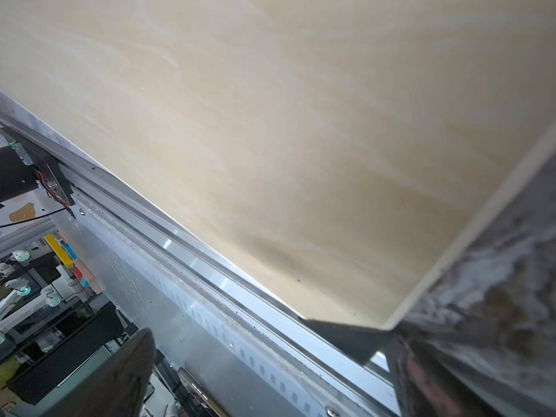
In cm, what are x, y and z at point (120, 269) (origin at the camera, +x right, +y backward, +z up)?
(-25.0, -36.4, -9.0)

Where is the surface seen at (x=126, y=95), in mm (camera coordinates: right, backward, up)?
(-70, -105, 49)

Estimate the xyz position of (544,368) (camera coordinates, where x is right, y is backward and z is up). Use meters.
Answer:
(0.075, -0.069, -0.042)

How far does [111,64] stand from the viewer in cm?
10.0

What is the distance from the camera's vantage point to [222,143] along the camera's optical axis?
87 millimetres

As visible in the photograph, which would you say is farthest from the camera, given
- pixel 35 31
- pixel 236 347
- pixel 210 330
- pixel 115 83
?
pixel 210 330

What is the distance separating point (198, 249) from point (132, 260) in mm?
173

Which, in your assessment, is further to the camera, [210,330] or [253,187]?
[210,330]

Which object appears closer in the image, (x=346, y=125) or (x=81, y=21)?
(x=346, y=125)

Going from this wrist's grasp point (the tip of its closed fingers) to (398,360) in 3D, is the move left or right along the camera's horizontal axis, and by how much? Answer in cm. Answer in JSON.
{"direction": "right", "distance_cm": 4.7}

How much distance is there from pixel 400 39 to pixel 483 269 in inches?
2.33

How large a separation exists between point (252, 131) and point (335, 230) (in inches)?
1.70

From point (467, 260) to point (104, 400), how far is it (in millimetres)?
109

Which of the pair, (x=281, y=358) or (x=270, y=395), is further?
(x=270, y=395)

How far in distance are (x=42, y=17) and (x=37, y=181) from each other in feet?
1.024

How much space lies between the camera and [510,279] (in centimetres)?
6.3

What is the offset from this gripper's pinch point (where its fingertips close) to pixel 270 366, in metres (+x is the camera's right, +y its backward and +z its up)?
(-0.004, -0.094, -0.069)

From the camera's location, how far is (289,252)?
10.4 centimetres

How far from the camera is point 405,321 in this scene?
8.9 cm

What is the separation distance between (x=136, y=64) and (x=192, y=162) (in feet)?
0.133

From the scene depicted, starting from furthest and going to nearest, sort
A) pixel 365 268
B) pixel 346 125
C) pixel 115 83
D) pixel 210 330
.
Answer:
pixel 210 330, pixel 115 83, pixel 365 268, pixel 346 125

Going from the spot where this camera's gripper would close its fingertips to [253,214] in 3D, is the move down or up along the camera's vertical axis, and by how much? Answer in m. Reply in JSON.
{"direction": "up", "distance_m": 0.048}

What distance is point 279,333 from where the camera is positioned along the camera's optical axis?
0.500ft

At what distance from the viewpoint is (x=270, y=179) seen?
0.085 m

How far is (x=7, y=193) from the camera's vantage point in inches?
12.21

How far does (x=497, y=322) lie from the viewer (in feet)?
0.230

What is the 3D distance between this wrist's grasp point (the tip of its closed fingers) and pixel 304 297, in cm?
2.7
